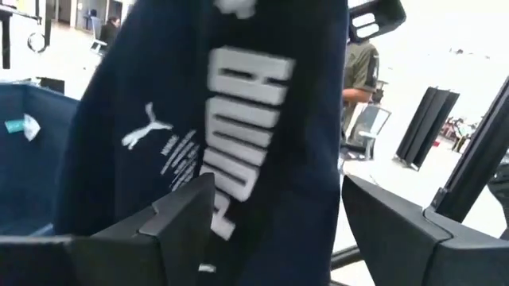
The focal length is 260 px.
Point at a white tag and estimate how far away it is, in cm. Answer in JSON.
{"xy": [33, 127], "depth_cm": 42.6}
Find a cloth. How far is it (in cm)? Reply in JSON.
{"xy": [218, 103], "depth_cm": 11.6}
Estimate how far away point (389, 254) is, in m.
0.076
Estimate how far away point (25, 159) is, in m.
0.435
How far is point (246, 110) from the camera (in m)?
0.113
